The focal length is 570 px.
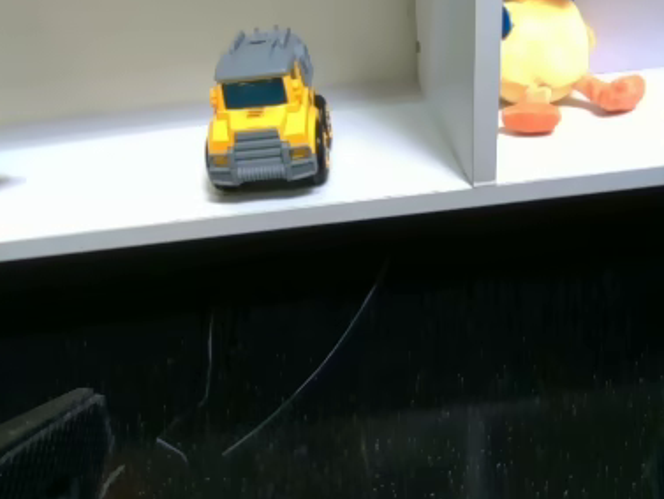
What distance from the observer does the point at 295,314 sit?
372 millimetres

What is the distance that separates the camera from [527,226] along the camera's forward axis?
42.5 cm

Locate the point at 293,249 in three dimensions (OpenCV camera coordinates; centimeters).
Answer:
(-2.9, 0.0, 43.8)

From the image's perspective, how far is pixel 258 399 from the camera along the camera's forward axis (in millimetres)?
312

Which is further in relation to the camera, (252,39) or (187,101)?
(187,101)

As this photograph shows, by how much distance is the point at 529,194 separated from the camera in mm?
302

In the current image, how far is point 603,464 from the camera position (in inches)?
9.84

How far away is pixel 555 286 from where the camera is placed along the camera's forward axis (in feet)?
1.186

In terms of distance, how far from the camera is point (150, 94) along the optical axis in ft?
1.496

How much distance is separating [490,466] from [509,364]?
6.9cm

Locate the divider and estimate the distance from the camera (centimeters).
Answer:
(453, 48), 31.2 centimeters

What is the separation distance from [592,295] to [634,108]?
121 millimetres

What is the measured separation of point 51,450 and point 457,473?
21.1cm

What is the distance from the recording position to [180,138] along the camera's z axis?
0.399 metres

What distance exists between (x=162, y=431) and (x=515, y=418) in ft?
0.594

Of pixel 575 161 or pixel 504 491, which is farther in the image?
pixel 575 161

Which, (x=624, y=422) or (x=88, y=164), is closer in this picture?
(x=624, y=422)

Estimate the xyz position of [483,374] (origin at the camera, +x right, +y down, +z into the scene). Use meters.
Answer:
(0.083, 0.068, 0.306)
